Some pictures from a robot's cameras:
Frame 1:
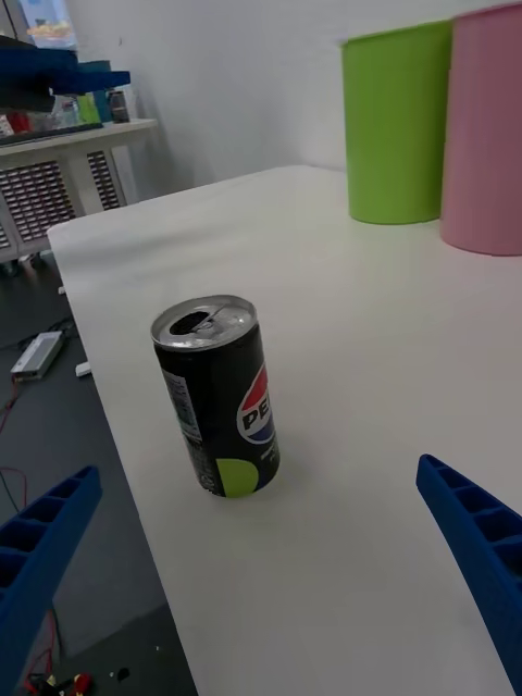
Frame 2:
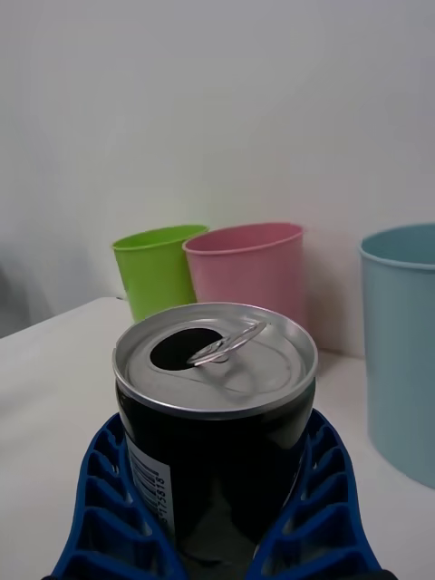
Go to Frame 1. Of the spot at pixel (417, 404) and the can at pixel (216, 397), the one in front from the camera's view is the can at pixel (216, 397).
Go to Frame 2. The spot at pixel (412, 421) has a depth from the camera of 32.5 cm.
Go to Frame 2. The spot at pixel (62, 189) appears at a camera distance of 99.9 cm.
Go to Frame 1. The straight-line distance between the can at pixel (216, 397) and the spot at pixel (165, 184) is 211.9 cm.
